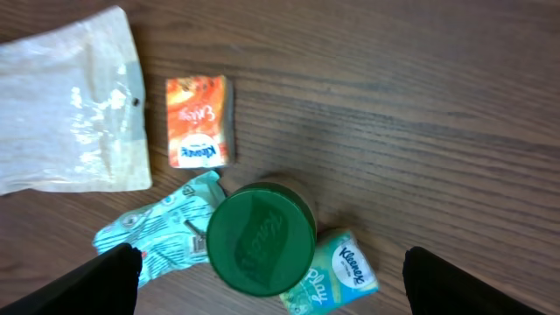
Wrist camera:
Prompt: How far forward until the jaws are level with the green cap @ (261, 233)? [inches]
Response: 2.4 in

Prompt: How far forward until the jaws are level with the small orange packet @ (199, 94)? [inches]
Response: 6.2 in

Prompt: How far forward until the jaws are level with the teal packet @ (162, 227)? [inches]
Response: 4.7 in

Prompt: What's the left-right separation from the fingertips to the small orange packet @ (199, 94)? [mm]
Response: Left 65 mm

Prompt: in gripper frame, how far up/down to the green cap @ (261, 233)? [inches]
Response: Down 1.5 in

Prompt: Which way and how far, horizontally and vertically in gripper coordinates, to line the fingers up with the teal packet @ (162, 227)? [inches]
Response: Left 3.8 in; down 3.2 in

